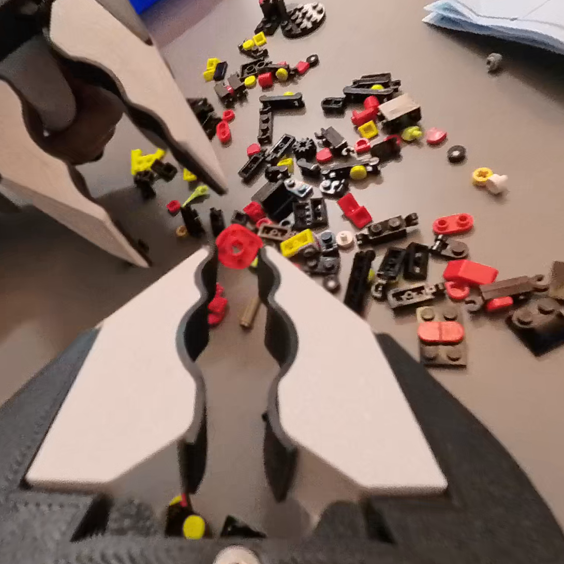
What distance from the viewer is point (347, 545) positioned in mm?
53

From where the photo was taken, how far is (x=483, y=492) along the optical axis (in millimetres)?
66

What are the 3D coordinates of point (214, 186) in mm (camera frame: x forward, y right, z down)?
(170, -30, -39)

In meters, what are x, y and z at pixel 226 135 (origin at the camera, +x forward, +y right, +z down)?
(0.264, -0.038, -0.093)

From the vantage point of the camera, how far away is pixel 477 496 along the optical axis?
0.066 m

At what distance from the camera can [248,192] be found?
242 mm

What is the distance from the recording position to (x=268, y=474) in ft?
0.520

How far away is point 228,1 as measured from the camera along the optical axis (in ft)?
1.162

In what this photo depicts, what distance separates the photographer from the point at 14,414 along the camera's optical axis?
0.069m

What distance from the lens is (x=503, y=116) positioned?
212 millimetres

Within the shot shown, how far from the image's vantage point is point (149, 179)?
0.270 metres

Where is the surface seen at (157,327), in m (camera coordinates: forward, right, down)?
(0.092, -0.029, 0.010)
